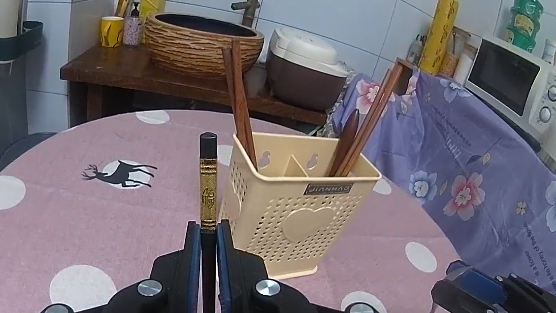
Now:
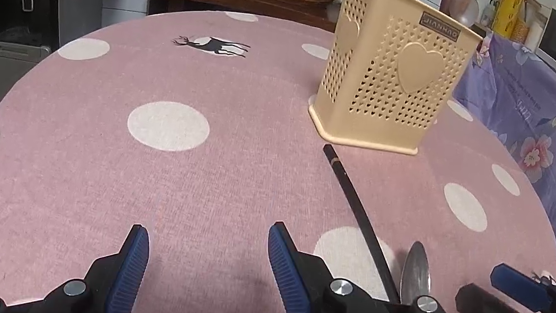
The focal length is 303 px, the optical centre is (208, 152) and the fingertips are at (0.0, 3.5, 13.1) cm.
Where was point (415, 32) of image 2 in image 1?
[300, 201]
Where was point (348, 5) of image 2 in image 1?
[234, 174]
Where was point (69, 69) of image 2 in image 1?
out of view
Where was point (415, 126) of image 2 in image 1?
[310, 257]
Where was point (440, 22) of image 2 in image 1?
[328, 186]
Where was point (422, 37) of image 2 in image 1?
[308, 202]
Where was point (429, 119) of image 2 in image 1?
[324, 248]
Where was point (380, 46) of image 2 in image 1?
[262, 220]
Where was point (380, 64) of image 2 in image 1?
[264, 232]
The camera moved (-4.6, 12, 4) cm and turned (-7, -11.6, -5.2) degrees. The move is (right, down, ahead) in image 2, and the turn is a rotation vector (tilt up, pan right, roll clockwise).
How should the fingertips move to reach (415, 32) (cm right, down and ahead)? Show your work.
Match in image 1: (300, 201)
Lens distortion: too large to triangulate
Depth by eye ≈ 19.1 cm
Right of the camera ≈ 17.0 cm
Down from the camera ≈ -9.9 cm
From the fingertips = (right, down, depth) − fingertips = (17.0, -9.9, 19.1) − (0.0, 3.5, 13.1) = (17.0, -13.4, 6.0) cm
Would the fingertips close on that exact spot? no
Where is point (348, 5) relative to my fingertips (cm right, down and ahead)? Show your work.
Match in image 1: (234, 174)
Lens distortion: too large to triangulate
Depth by eye ≈ 22.2 cm
Right of the camera ≈ 12.3 cm
Down from the camera ≈ -12.9 cm
From the fingertips = (right, down, depth) − fingertips = (12.3, -12.9, 22.2) − (0.0, 3.5, 13.1) = (12.3, -16.4, 9.1) cm
Would the fingertips close on that exact spot? no
